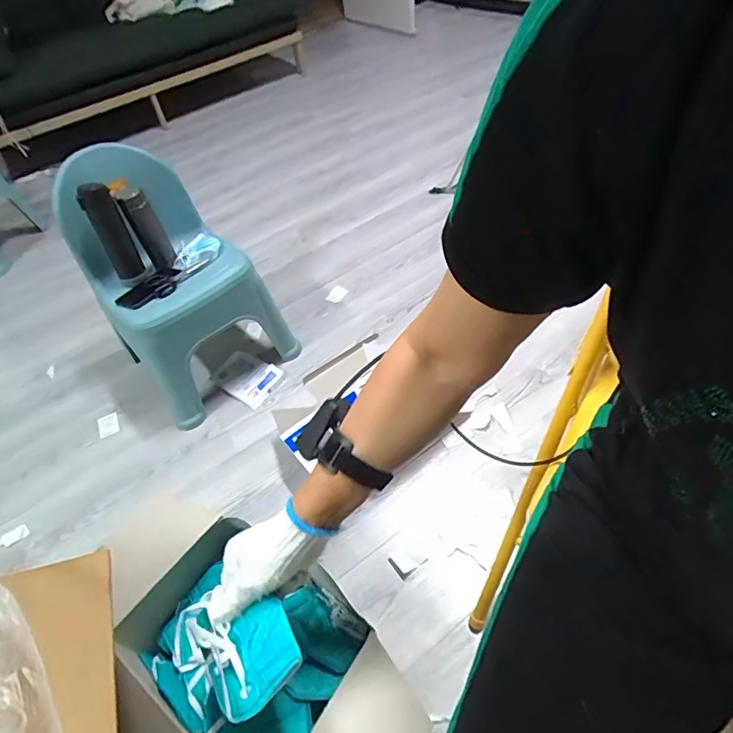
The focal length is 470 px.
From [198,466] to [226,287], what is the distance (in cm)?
44.8

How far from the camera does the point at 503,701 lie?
390 mm

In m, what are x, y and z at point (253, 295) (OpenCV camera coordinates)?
(-0.295, -0.184, 1.216)

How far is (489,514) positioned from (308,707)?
56.4cm

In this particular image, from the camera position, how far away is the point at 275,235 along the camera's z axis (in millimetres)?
1840

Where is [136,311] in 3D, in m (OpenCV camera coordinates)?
(-0.520, -0.125, 1.055)

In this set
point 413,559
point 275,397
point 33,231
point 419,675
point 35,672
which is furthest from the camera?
point 33,231

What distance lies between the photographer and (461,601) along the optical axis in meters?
0.882

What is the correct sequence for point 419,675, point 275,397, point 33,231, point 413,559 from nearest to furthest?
point 419,675 → point 413,559 → point 275,397 → point 33,231

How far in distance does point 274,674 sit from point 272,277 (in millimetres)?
1400

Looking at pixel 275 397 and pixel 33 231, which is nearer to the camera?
pixel 275 397

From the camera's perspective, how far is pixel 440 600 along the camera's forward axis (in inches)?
34.86

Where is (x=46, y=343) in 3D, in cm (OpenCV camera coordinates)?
(-108.4, -7.7, 157.3)

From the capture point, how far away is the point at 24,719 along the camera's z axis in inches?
12.79

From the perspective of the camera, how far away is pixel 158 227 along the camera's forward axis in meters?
1.178

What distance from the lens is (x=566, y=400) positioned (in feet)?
2.232

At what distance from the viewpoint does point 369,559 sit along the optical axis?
3.126 feet

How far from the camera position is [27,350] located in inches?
60.91

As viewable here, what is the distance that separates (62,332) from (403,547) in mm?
1375

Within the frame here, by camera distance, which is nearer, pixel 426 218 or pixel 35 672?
pixel 35 672

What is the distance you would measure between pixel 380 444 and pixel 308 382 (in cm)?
89.0

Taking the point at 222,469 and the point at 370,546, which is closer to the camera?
the point at 370,546

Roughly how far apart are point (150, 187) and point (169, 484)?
0.749 m
